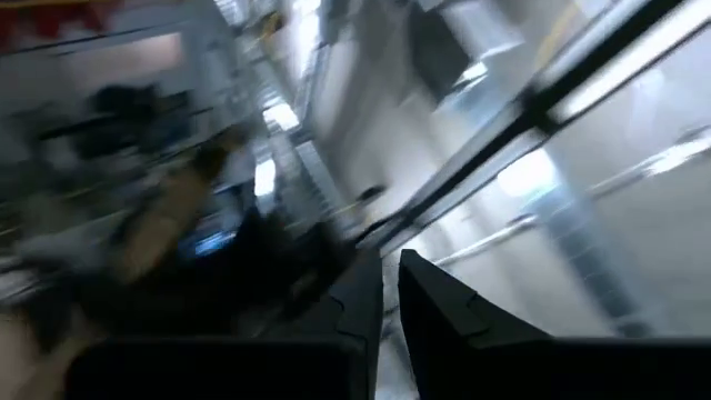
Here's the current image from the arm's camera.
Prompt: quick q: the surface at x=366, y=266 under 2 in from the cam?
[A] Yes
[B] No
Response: B

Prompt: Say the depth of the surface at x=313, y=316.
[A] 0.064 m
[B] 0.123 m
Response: A

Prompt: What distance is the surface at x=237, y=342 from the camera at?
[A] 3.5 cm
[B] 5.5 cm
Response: A

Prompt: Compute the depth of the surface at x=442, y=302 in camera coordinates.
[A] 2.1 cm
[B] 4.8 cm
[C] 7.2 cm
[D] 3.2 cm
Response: C

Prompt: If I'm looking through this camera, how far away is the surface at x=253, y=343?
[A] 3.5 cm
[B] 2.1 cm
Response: A

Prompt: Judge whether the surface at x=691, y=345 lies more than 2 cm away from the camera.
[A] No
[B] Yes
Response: B

